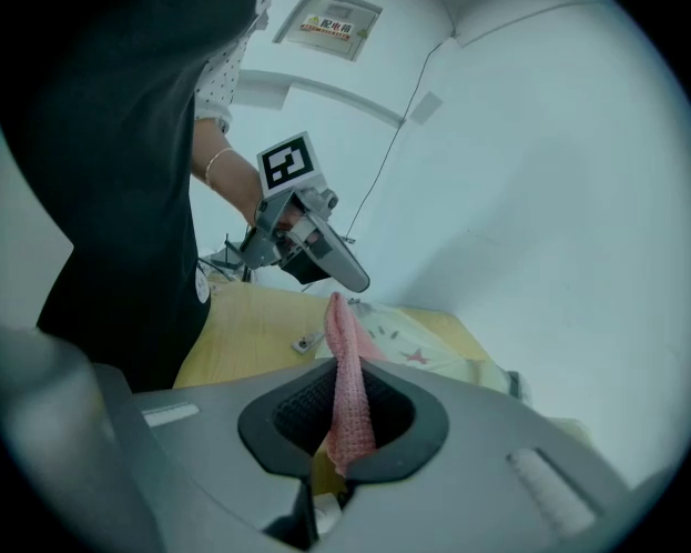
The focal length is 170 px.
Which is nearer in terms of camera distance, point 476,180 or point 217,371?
point 217,371

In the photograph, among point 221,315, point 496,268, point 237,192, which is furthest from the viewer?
point 496,268

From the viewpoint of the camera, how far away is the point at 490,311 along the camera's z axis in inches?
14.16

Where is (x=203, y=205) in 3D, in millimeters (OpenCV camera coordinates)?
(-883, -436, 809)

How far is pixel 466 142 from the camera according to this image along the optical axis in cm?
45.9

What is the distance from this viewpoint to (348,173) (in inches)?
34.69

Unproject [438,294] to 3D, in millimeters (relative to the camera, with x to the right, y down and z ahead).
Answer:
(328, 65, 543)

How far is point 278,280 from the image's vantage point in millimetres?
1063

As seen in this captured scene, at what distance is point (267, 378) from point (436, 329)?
1.325 feet

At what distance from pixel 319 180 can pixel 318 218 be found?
0.135ft

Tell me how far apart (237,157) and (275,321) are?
0.795ft

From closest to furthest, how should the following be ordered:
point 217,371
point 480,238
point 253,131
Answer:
1. point 217,371
2. point 480,238
3. point 253,131

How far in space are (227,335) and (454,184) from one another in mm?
788

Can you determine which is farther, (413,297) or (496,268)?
(413,297)

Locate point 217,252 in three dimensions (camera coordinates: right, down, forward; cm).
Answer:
(-80.8, -15.0, 90.6)

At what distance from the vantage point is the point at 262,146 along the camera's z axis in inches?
28.69

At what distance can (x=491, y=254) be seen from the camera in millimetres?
381

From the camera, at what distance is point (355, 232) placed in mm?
1086

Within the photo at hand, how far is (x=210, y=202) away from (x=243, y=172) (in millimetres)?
1000

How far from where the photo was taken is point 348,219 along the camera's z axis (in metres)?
1.031

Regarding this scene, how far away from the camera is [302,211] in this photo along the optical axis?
0.164 metres

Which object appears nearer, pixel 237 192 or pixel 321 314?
pixel 237 192

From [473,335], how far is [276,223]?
1.754 ft
